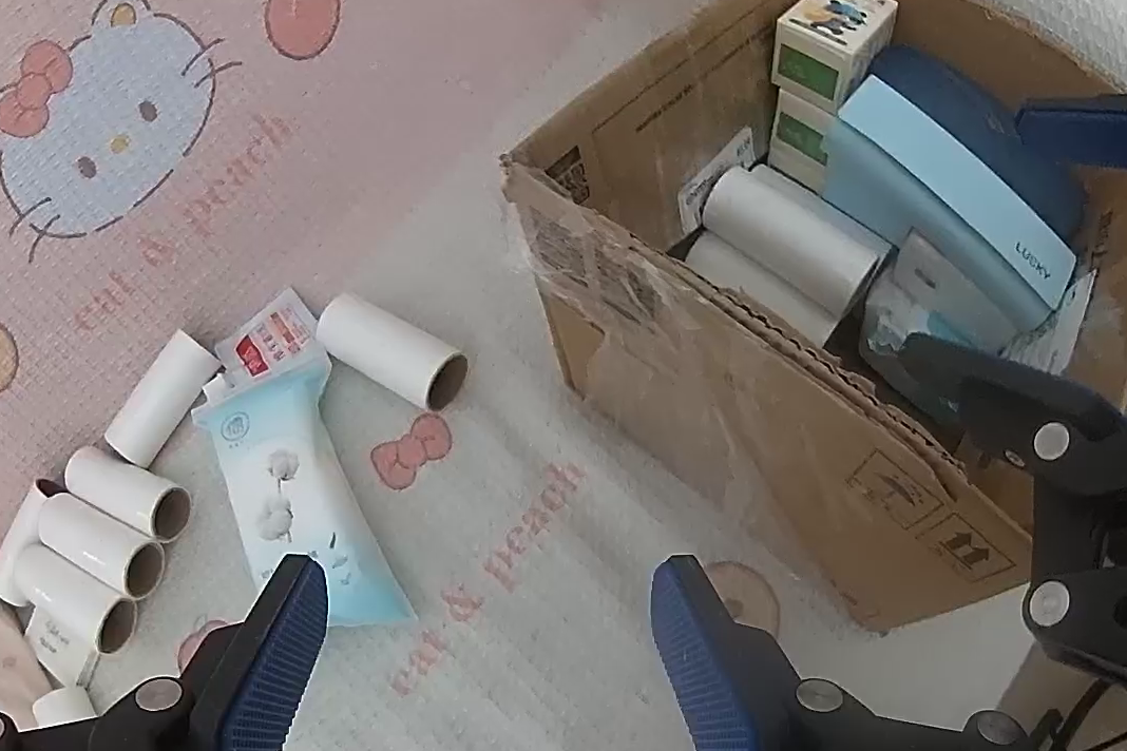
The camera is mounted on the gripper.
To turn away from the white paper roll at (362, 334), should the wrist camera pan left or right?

right

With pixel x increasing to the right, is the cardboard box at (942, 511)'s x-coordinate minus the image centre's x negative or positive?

positive

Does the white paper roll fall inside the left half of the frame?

yes

